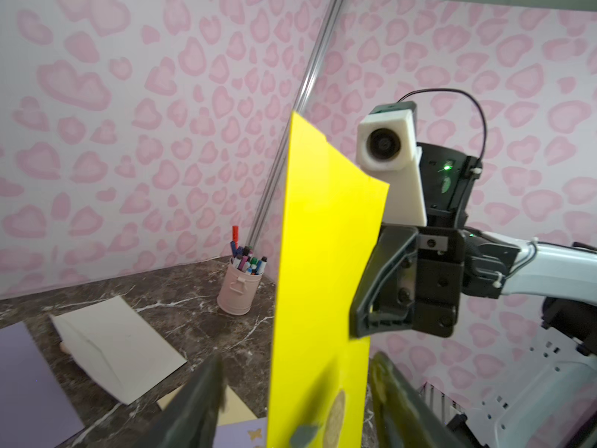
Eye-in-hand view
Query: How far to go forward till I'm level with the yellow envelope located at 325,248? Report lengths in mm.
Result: 16 millimetres
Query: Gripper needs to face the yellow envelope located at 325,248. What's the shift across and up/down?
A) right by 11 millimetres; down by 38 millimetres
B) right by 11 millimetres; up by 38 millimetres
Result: B
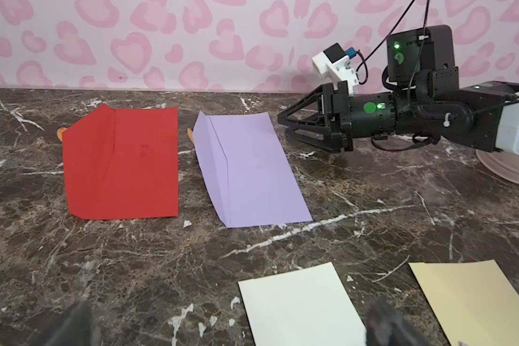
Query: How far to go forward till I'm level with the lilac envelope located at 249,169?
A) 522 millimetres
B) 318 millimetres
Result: B
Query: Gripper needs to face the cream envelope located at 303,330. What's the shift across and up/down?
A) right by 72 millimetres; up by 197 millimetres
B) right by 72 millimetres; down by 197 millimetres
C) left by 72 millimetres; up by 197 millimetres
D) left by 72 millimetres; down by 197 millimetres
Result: B
